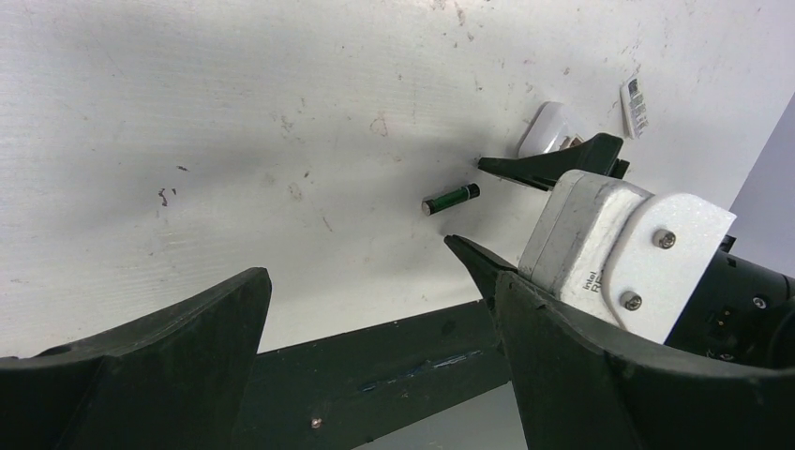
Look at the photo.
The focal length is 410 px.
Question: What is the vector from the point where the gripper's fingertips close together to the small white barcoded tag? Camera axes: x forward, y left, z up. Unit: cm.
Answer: (19.2, -20.7, 12.5)

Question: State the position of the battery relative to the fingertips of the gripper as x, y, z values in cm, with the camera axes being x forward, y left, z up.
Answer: (11.8, -3.1, 3.3)

